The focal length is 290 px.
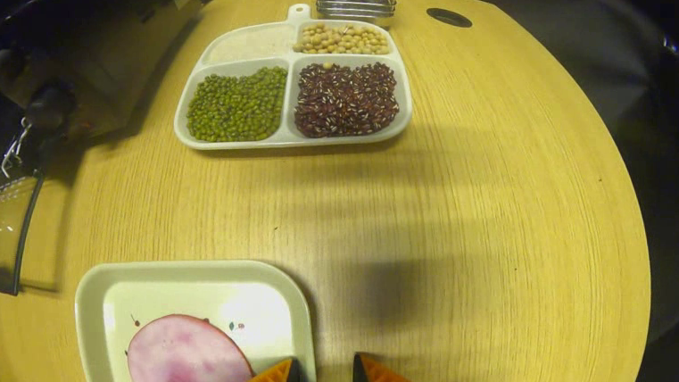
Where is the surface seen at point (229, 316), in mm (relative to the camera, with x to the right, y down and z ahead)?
(-59, 74, 129)

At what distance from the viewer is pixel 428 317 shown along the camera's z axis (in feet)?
0.44

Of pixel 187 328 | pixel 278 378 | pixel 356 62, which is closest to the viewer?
pixel 278 378

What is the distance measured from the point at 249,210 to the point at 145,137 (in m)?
0.12

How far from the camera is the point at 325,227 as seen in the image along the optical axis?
15.3 centimetres

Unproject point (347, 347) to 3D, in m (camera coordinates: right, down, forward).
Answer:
(0.005, 0.091, 0.126)

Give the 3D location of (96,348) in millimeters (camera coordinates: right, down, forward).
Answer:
(-162, 107, 107)

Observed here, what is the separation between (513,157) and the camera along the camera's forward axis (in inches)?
6.99

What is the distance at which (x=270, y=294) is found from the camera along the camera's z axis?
0.444 ft

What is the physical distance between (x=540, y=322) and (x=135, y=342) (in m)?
0.26

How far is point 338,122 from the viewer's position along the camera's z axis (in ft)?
0.55

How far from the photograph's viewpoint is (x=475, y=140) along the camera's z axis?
0.18 meters

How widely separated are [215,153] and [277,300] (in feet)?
0.37

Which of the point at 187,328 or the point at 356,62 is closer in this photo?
the point at 187,328

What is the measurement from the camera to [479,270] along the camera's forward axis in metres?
0.14

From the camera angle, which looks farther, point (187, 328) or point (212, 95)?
point (212, 95)

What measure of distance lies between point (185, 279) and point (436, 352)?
0.491 ft

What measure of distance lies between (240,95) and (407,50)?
0.487 ft

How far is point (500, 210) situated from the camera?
160 mm

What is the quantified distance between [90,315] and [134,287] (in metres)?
0.04

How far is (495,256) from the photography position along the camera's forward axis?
0.15 metres

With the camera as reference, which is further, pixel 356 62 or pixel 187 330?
pixel 356 62

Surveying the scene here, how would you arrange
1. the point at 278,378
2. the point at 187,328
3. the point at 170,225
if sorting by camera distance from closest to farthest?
the point at 278,378 → the point at 187,328 → the point at 170,225
